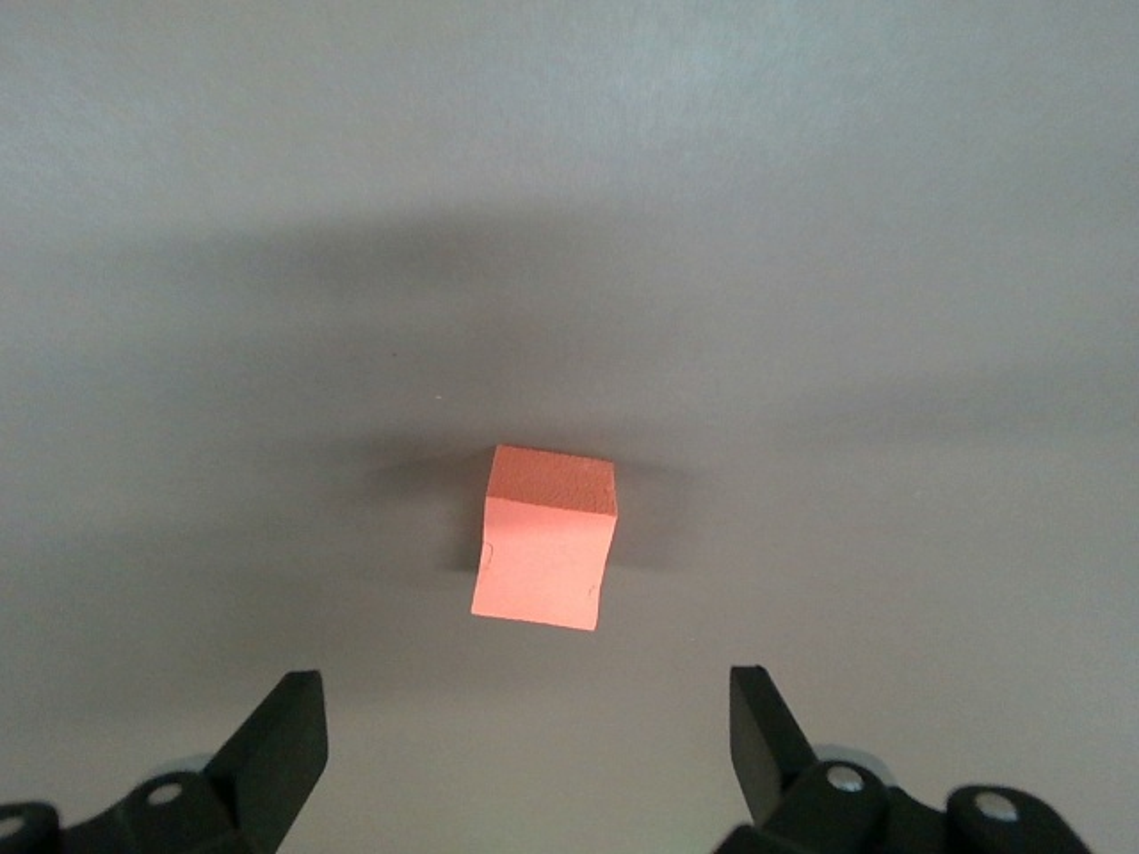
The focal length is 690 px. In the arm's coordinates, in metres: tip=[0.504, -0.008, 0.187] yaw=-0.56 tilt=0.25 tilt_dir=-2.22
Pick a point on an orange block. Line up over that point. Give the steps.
Orange block: pixel (552, 502)
Spot straight below the gripper: (556, 410)
Error right in the picture: about 0.000 m
Error up in the picture: about -0.024 m
Picture right, in the arm's axes = (cos(yaw), sin(yaw)) = (cos(-0.56), sin(-0.56)) = (0.847, -0.531)
Picture up, in the arm's axes = (-sin(yaw), cos(yaw)) = (0.531, 0.847)
Move = error right * picture right + error up * picture up = 0.000 * (0.847, -0.531) + (-0.024) * (0.531, 0.847) = (-0.013, -0.020) m
Target = tip + move = (0.504, -0.008) + (-0.013, -0.020) = (0.491, -0.028) m
Length of the move = sqrt((-0.013)^2 + (-0.020)^2) = 0.024 m
Lined up to begin with (within 0.02 m)? 0.024 >= 0.02, so no
